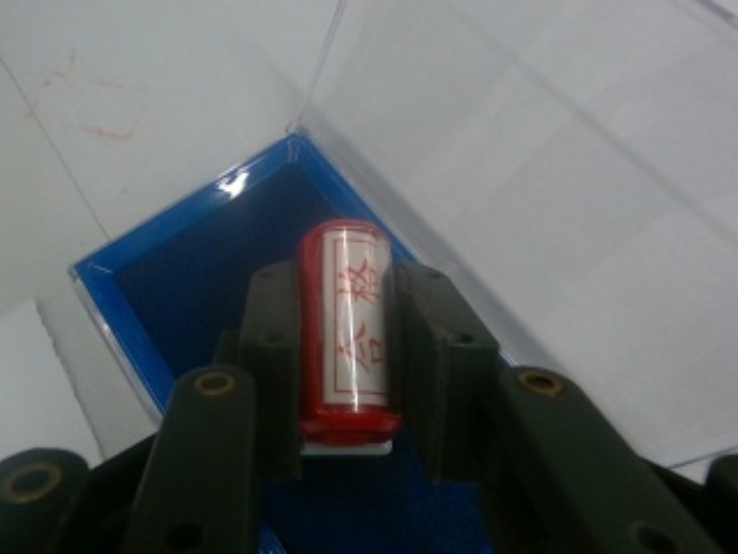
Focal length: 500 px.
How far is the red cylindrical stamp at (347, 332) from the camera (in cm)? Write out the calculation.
Actual span ≈ 4.2 cm
Endpoints: (344, 220), (351, 444)
Span in pixels = √((351 − 344)² + (444 − 220)²) = 224 px
Distance from the camera = focal length × actual span ÷ span in pixels = 500 × 4.2 ÷ 224 = 9.4 cm
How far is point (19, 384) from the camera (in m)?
0.150
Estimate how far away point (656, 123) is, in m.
0.182
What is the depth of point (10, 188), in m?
0.177
